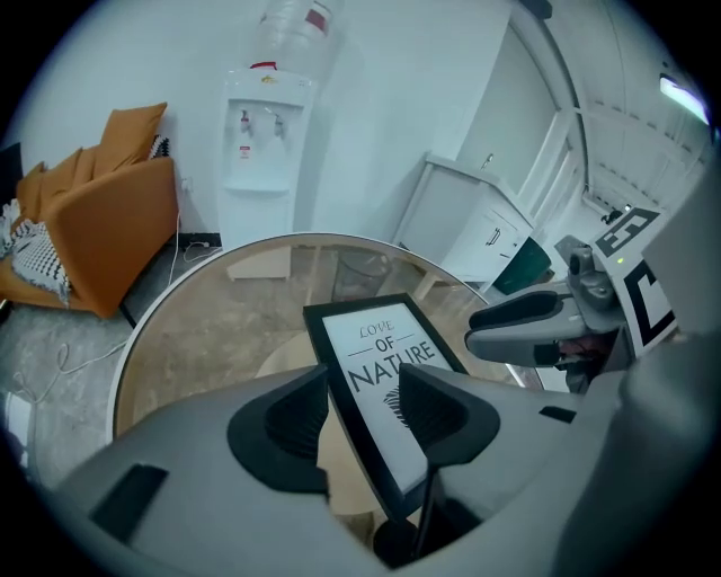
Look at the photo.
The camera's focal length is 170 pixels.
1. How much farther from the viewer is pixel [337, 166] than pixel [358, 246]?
41.9 centimetres
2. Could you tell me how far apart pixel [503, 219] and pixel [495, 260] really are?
43.4 centimetres
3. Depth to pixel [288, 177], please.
52.5 centimetres
